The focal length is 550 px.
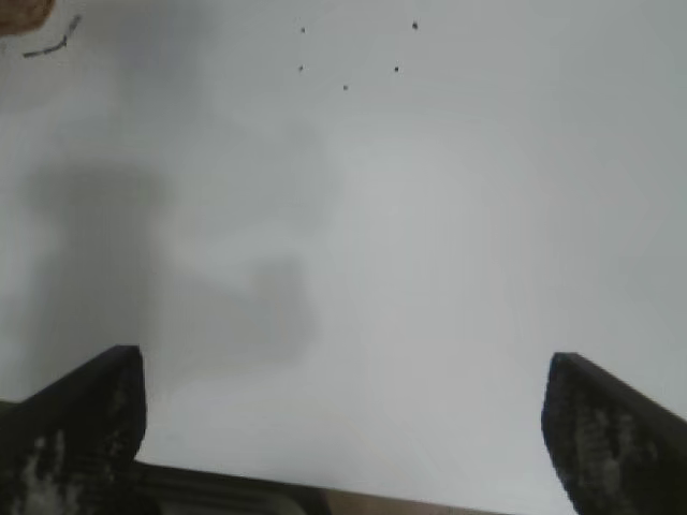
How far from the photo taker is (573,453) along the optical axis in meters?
0.109

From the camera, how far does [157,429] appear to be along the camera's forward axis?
0.302 meters

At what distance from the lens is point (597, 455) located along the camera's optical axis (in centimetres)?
10.1

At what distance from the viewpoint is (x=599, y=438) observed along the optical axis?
10.0cm

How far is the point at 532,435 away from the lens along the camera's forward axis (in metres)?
0.305

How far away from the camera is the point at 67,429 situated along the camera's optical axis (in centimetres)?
8.9

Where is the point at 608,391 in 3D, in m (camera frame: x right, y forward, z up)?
(0.047, 0.100, -0.026)

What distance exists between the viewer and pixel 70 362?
12.33 inches

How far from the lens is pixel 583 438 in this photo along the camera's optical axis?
0.106 meters

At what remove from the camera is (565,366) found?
4.46 inches

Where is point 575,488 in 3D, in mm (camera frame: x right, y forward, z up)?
(45, 109, -48)

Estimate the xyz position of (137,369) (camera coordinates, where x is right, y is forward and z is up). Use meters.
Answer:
(-0.044, 0.116, -0.026)
